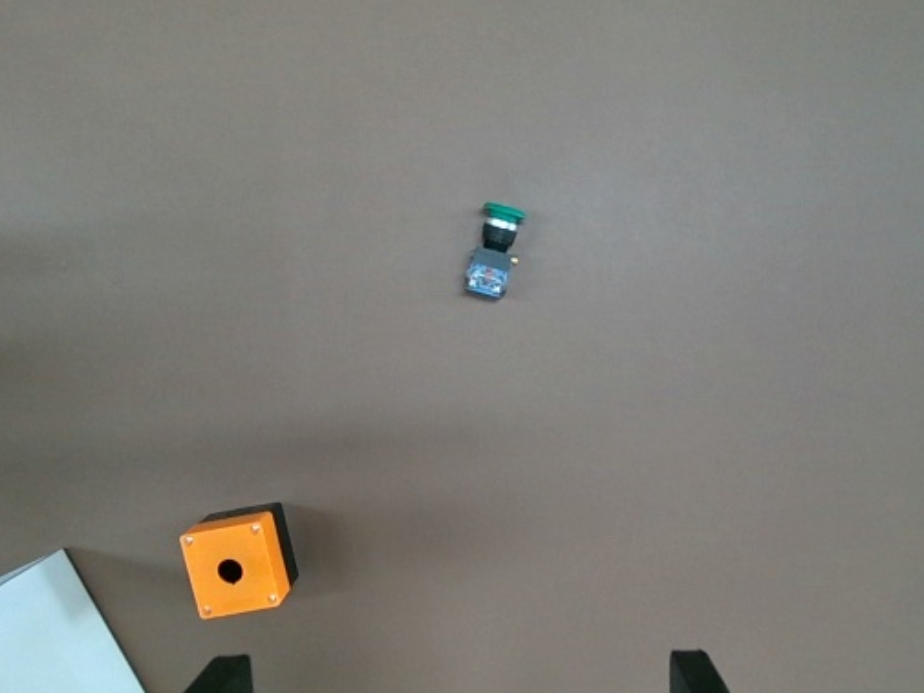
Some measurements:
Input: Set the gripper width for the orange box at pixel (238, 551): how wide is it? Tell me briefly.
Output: roughly 8.9 centimetres
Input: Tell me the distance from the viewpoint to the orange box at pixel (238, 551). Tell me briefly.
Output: I'd estimate 60.8 centimetres.
